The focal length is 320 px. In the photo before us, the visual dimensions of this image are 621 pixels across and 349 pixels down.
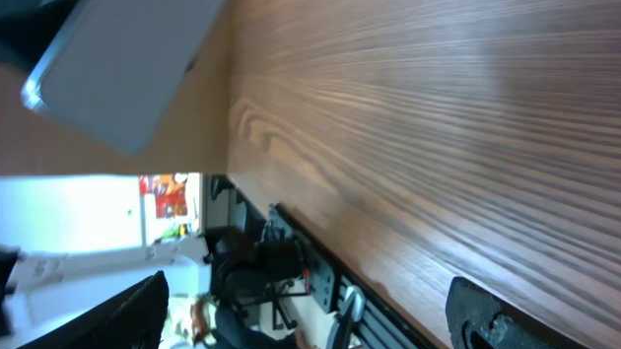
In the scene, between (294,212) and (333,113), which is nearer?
(333,113)

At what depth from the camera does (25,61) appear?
0.602ft

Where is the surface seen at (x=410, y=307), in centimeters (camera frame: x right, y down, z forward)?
(10.2, 13.5, 32.5)

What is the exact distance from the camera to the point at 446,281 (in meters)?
0.286

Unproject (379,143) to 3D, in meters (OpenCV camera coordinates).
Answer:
(0.077, -0.034, 0.354)

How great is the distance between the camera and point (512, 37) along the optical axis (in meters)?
0.227

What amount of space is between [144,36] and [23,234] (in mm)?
2565

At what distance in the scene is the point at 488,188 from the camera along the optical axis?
0.247 meters

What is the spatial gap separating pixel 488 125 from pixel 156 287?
0.247m

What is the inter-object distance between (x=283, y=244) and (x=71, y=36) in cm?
37.5

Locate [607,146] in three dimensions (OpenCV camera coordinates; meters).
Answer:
(0.170, -0.016, 0.183)

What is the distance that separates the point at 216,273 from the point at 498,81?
1.138ft

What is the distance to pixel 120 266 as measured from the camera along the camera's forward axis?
0.352 metres

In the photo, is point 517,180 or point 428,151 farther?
point 428,151

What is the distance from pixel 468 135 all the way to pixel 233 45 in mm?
753

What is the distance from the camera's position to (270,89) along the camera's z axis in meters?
0.632

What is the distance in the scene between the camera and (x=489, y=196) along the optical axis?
0.246 m

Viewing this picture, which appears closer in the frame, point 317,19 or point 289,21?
point 317,19

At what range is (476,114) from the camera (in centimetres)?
25.3

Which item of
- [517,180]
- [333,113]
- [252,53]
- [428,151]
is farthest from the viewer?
[252,53]

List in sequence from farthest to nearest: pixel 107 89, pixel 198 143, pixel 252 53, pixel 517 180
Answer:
1. pixel 198 143
2. pixel 252 53
3. pixel 517 180
4. pixel 107 89

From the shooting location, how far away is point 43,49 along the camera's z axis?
19.1 cm

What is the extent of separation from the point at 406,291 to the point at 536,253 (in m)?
0.140
